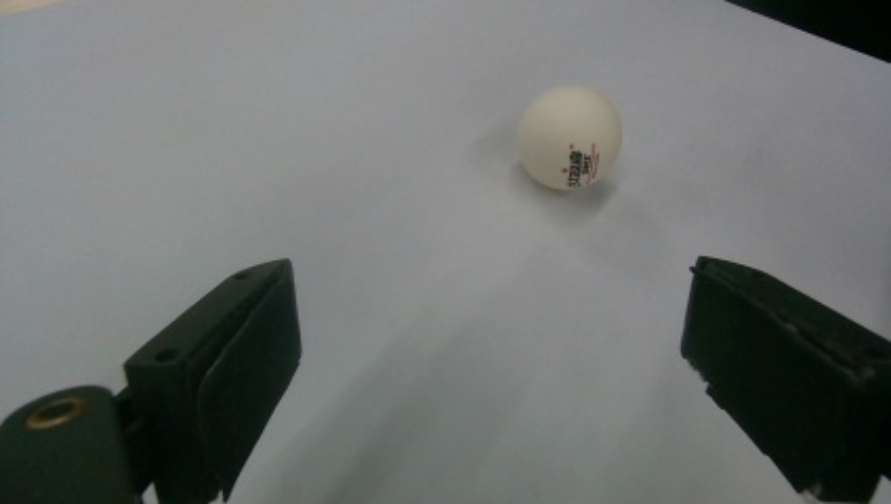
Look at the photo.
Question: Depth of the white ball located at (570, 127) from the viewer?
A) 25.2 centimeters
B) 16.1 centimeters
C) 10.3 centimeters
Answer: B

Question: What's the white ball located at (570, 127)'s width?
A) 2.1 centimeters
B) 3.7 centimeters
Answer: B

